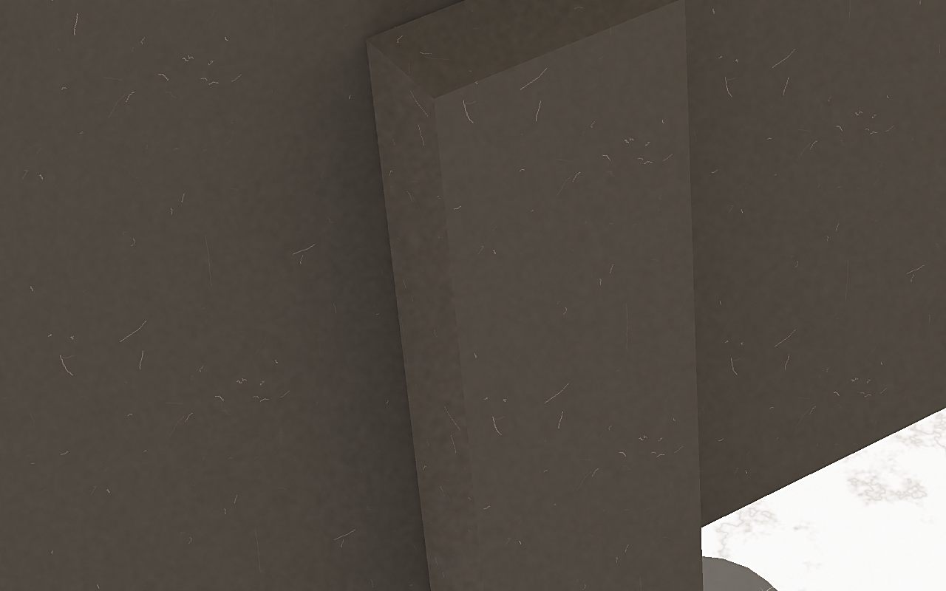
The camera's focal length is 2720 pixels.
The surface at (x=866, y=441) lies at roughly 657 millimeters from the camera.
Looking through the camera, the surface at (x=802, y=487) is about 814 millimeters away.
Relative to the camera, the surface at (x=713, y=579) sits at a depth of 773 millimeters.
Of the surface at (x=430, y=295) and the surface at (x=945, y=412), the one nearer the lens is the surface at (x=430, y=295).
